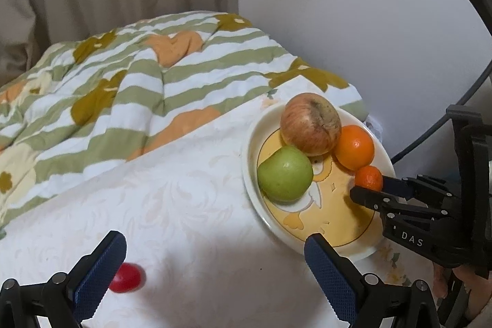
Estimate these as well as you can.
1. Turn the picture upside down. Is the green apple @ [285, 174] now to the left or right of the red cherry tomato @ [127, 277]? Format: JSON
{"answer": "left"}
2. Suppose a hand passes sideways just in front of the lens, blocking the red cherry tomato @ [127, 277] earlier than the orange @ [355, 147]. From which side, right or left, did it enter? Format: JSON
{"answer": "left"}
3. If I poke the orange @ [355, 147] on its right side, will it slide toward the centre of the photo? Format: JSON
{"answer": "yes"}
